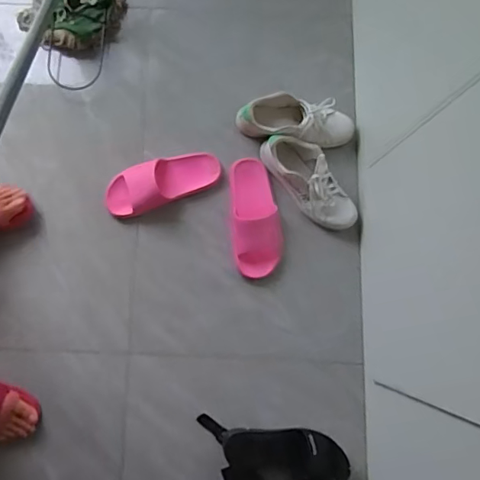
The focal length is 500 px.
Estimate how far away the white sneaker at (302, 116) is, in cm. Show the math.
Edge pixels: (237, 112), (355, 127)
True size parallel to the image plane ≈ 25.8 cm
Apparent size = √((355 − 237)² + (127 − 112)²) = 119 px
Depth = focal length × true size / apparent size = 500 × 25.8 / 119 = 108.4 cm
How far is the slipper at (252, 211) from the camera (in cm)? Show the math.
Edge pixels: (252, 157), (259, 278)
True size parallel to the image plane ≈ 25.8 cm
Apparent size = √((259 − 252)² + (278 − 157)²) = 121 px
Depth = focal length × true size / apparent size = 500 × 25.8 / 121 = 106.6 cm
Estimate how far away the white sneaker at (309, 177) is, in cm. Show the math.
Edge pixels: (274, 135), (349, 228)
True size parallel to the image plane ≈ 25.4 cm
Apparent size = √((349 − 274)² + (228 − 135)²) = 119 px
Depth = focal length × true size / apparent size = 500 × 25.4 / 119 = 106.7 cm
